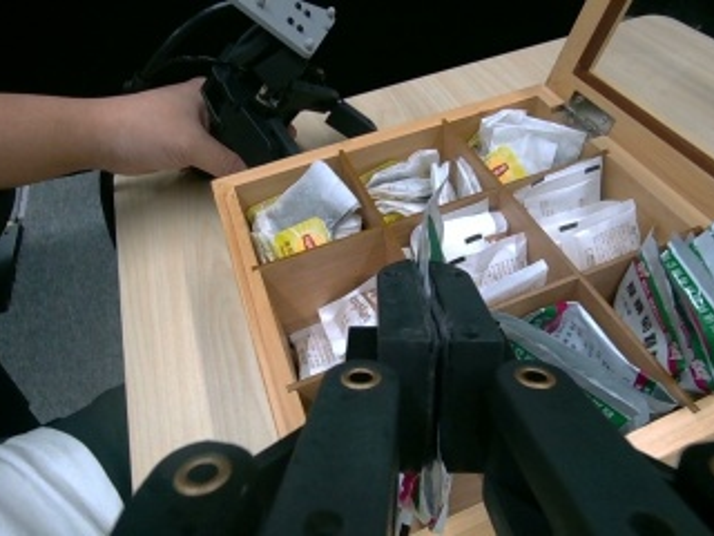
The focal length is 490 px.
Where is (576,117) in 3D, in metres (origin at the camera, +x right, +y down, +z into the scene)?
(0.139, -0.095, 0.299)

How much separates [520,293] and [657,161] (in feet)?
0.390

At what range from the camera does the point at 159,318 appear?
324mm

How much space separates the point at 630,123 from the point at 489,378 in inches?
10.31

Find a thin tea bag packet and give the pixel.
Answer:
(425,237)

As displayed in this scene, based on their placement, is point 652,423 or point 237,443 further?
point 237,443

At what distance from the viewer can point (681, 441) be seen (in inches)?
6.70

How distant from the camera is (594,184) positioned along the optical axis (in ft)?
0.904

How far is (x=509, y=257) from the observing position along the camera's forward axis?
0.251 meters

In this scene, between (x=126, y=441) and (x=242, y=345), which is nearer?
(x=242, y=345)

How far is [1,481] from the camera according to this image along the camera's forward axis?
291 millimetres

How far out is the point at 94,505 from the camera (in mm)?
295

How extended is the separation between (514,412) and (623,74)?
50.2cm

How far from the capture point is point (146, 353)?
308 millimetres

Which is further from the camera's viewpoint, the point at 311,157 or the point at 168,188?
the point at 168,188

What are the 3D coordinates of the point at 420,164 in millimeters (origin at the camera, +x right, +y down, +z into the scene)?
(40, -65, 304)

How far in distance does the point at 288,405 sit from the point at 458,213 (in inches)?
5.40

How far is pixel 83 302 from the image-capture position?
3.787ft
